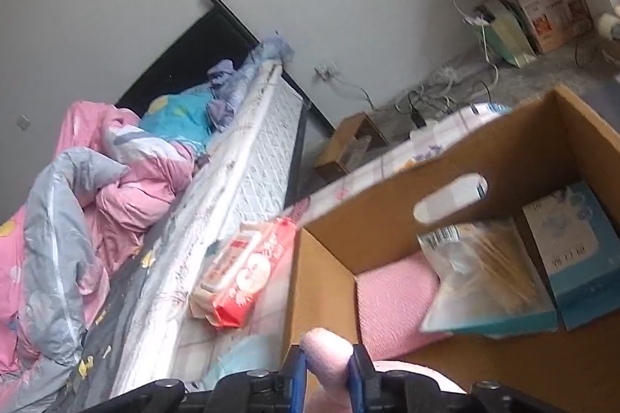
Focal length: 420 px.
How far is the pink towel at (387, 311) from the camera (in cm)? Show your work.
True span ≈ 7.9 cm
Opposite edges: (359, 323), (435, 294)
Span in pixels = sqrt((435 - 359)^2 + (323 - 294)^2) = 81 px
Depth = focal length * true span / span in pixels = 420 * 7.9 / 81 = 41.0 cm
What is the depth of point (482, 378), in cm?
31.5
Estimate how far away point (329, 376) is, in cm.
12.5
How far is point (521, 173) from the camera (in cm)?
35.7
